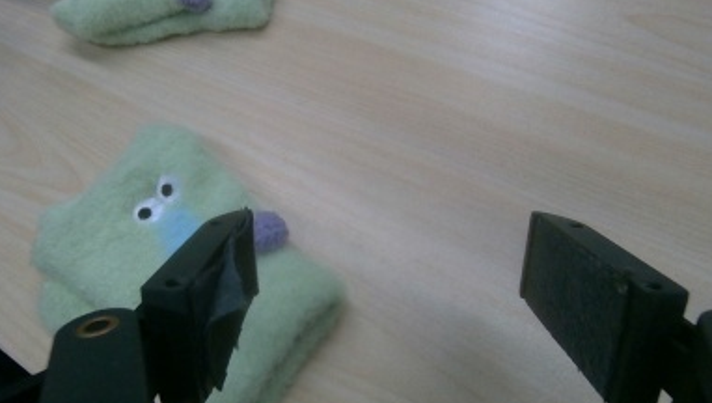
Q: I need to know if pixel 410,265 is closer than 6.1 cm to the camera.
(1) No (2) Yes
A: (1)
Q: Where along the depth axis is pixel 274,53, counting from the camera?
(1) 20.2 cm (2) 6.9 cm (3) 11.8 cm (4) 34.6 cm
A: (1)
Q: Camera distance of pixel 513,387?
(1) 20.2 cm (2) 12.5 cm
A: (2)
Q: Taking pixel 254,323 as the reference, how far behind it is pixel 589,159 in depth?
(1) 3.8 cm (2) 2.7 cm
A: (2)
Q: Need depth of pixel 638,148 from the camera.
(1) 16.0 cm (2) 33.0 cm
A: (1)
Q: For the log: distance between pixel 254,323 and pixel 410,265?
(1) 5.7 cm (2) 10.6 cm
A: (1)
